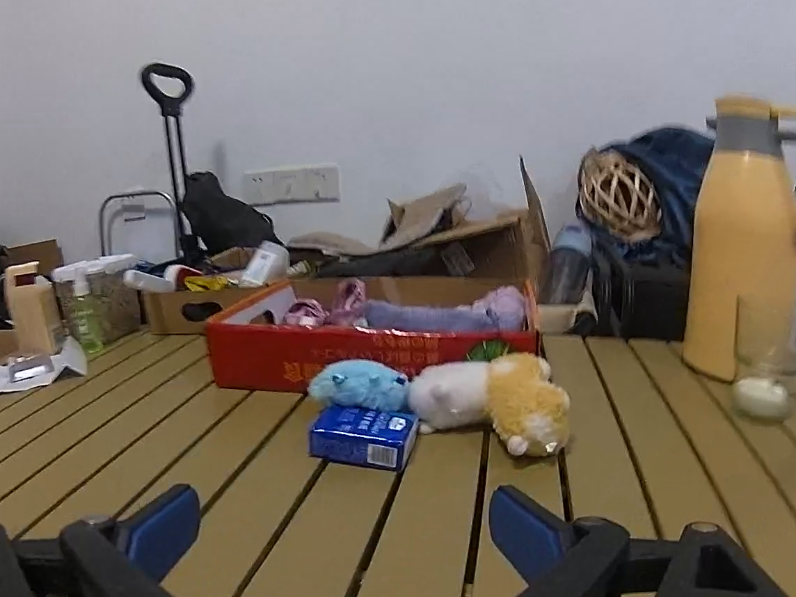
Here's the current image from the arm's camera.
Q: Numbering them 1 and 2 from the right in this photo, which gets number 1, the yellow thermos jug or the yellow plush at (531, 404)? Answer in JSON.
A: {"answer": "the yellow thermos jug"}
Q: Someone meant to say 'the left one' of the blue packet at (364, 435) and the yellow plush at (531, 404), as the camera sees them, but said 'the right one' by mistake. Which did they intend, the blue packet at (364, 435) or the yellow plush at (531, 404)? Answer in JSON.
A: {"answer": "the blue packet"}
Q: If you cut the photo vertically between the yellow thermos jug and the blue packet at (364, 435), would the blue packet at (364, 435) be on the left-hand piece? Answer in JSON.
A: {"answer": "yes"}
